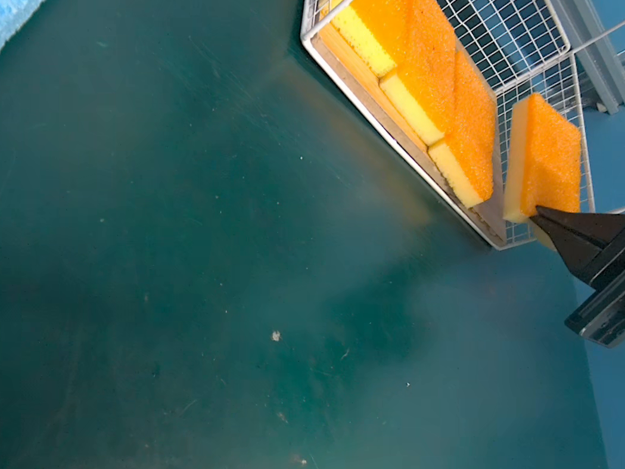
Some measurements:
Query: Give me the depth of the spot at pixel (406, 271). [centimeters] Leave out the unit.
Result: 31.3
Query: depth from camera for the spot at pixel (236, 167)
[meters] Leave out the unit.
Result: 0.209
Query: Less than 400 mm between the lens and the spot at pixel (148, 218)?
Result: Yes
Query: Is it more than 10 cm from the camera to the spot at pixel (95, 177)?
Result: Yes
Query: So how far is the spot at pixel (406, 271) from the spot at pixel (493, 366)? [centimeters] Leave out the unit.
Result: 14.7
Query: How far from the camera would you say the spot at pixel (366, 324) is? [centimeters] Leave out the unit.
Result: 26.0
